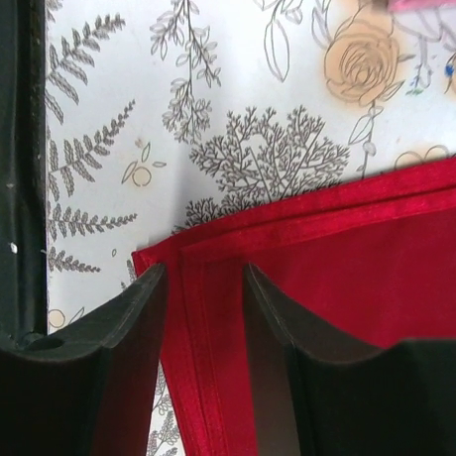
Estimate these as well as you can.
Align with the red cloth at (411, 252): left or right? Right.
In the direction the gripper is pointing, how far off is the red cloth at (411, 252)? 0.8 centimeters.
